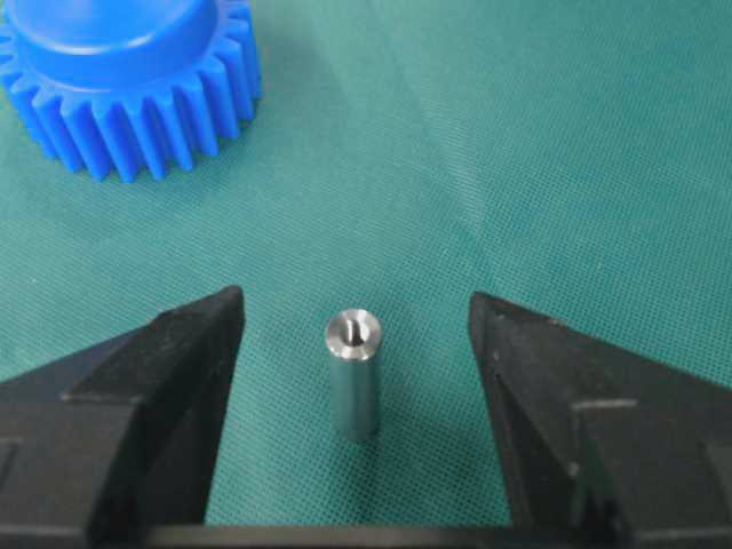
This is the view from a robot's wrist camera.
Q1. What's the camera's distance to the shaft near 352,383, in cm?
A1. 16.7

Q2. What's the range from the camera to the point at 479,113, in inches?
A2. 9.7

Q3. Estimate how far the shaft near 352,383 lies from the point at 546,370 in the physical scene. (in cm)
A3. 6.9

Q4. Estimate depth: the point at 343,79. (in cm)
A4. 25.5

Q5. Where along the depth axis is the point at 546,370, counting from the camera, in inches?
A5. 4.1

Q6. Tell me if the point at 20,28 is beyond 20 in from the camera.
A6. No

